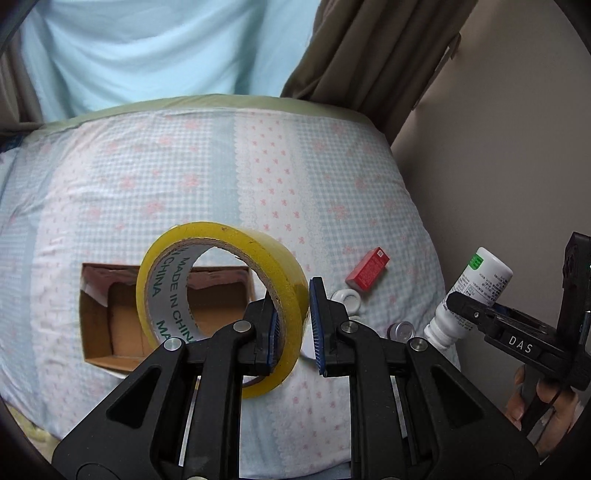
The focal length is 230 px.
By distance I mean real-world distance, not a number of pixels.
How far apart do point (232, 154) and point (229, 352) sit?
541mm

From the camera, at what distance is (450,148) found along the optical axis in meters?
0.616

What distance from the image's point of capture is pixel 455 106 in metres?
0.552

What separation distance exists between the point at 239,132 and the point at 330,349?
611 millimetres

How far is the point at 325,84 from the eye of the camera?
66.2cm

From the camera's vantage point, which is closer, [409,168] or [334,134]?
[334,134]

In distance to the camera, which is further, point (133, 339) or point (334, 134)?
point (334, 134)

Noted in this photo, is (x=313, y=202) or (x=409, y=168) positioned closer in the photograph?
(x=313, y=202)

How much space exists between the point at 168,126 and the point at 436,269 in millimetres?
865

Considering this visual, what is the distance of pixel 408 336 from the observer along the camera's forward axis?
16.26 inches

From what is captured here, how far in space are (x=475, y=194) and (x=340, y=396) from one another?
2.208 ft

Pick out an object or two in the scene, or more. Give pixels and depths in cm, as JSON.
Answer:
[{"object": "yellow tape roll", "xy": [222, 295], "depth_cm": 40.2}, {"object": "red box", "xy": [367, 273], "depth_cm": 45.7}, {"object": "open cardboard box", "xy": [111, 317], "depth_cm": 30.9}]

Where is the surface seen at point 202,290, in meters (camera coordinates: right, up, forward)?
(-0.176, -0.121, 0.395)

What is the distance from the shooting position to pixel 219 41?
58.7cm

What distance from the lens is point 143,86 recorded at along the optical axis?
0.632 metres

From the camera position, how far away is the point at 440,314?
17.8 cm

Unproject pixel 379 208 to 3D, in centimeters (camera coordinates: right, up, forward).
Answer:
(22.6, 4.8, 58.5)

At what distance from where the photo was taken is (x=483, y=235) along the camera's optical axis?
1.693 ft
